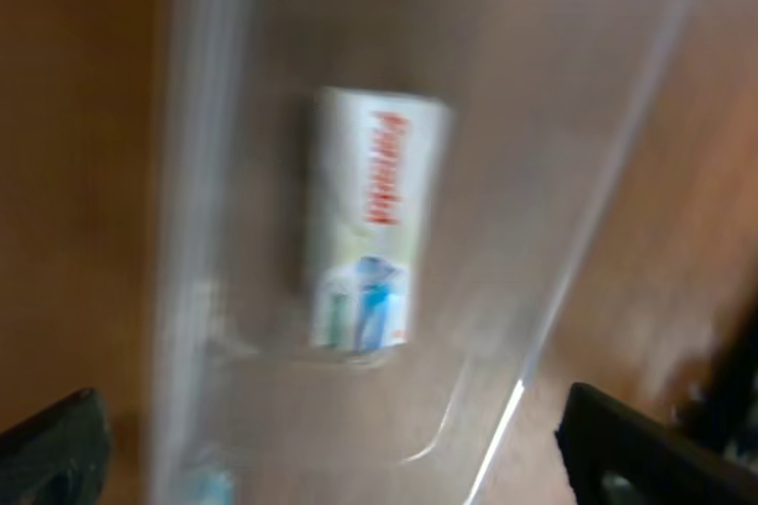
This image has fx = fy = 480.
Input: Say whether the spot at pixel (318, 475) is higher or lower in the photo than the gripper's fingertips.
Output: Lower.
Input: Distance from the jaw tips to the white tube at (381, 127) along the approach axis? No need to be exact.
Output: Approximately 5 inches.
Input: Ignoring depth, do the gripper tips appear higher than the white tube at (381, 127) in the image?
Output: No.
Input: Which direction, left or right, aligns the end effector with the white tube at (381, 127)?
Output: Right.
